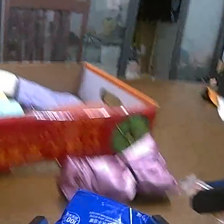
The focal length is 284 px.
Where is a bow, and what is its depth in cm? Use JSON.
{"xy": [116, 171], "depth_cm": 27.5}
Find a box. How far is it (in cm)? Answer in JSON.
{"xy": [10, 146], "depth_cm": 29.0}
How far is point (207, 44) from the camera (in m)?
2.537
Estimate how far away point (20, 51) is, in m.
1.351
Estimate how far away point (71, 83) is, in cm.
53.2
